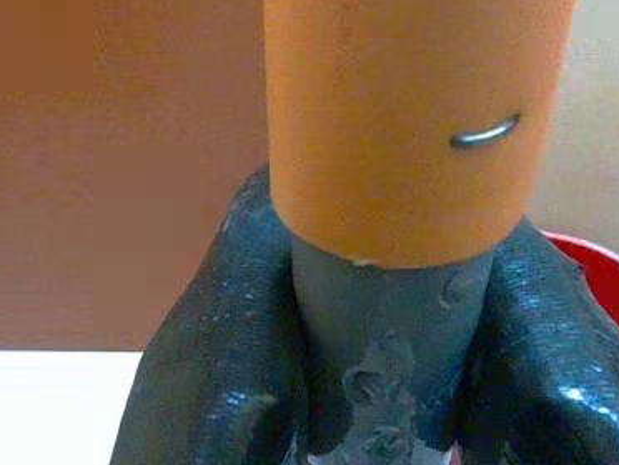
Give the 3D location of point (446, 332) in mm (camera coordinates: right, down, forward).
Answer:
(13, 10, 66)

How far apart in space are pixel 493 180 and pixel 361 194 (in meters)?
0.011

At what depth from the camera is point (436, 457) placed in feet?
0.265

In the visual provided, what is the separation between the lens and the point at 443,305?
0.207 feet

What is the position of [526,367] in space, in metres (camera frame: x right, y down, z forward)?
(0.019, 0.012, 0.061)

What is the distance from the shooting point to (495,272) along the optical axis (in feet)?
0.228

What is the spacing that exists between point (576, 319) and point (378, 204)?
0.023 metres

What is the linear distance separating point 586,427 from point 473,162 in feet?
0.080

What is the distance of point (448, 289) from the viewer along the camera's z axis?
0.062 meters

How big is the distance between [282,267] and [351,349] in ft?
0.036

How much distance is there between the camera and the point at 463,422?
7.6 centimetres

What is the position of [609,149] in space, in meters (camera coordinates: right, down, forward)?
(0.363, -0.100, 0.804)

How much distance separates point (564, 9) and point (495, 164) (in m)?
0.015

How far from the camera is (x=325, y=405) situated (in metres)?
0.075

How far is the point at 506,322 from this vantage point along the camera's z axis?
2.56 inches

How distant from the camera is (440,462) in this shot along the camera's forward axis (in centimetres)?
8.2

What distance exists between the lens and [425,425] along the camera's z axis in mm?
75

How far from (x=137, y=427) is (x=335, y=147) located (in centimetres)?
3.0
